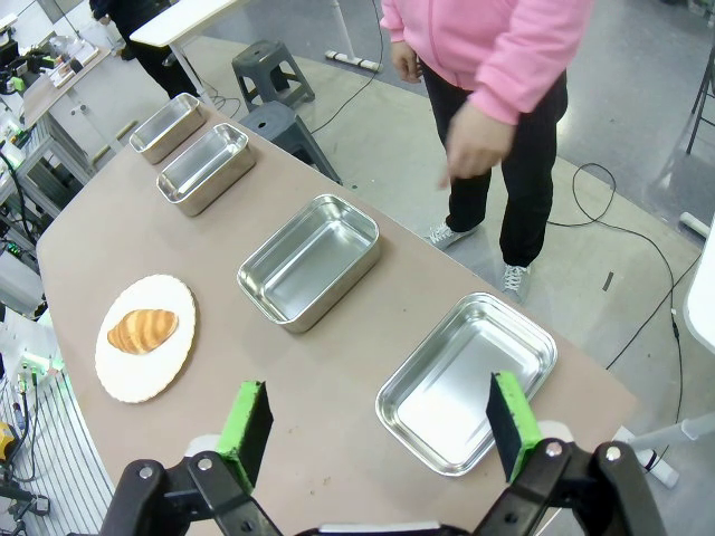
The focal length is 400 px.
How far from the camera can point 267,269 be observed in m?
0.574

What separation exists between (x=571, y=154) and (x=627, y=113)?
508 millimetres

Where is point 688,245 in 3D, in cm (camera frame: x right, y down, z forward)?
(136.2, -12.8, 126.2)

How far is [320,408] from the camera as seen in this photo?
474 mm

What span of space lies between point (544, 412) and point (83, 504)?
0.898 m

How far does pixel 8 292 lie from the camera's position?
70.19 inches

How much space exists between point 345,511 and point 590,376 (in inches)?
12.66

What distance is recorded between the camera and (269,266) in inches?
22.57

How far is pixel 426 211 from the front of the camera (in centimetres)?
170.4

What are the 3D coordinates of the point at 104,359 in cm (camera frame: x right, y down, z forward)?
(-43.1, 14.1, 58.4)

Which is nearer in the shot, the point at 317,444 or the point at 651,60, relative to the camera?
the point at 317,444

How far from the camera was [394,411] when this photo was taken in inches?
17.33

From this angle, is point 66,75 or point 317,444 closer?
point 317,444

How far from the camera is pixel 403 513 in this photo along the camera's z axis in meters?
0.388

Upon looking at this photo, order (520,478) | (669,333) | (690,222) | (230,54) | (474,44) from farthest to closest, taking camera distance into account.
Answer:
(230,54) > (690,222) > (669,333) > (474,44) > (520,478)

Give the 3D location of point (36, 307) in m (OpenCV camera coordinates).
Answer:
(-2.038, 0.200, 1.977)

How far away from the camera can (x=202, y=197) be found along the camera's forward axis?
2.219ft

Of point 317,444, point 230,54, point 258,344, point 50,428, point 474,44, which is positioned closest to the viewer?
point 317,444

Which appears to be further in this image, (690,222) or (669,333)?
(690,222)

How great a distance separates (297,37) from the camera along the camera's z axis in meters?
2.786

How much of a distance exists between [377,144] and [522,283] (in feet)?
3.470

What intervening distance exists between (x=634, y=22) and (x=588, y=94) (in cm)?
118.7

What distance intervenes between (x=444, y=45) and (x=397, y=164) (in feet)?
4.011
